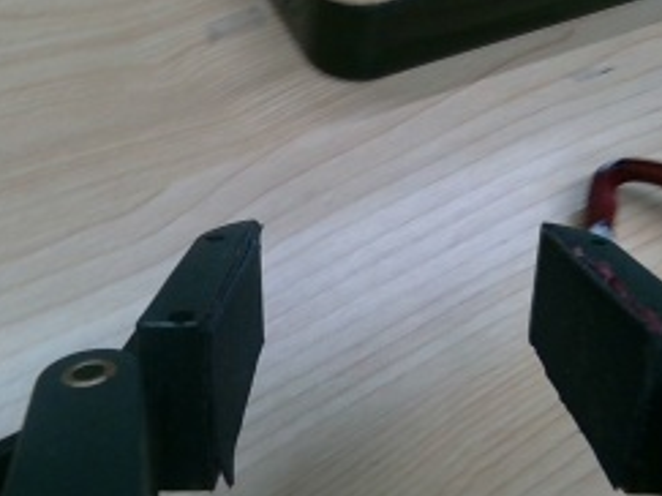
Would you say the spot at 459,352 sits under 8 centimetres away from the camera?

No.

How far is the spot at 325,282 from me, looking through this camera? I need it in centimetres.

Approximately 15.8 centimetres.

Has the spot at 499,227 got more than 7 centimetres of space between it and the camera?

Yes.

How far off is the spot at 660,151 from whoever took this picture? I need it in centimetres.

Approximately 18.6 centimetres.

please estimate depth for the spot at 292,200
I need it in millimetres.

Approximately 170 millimetres.

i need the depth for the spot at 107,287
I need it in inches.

Approximately 6.1 inches.

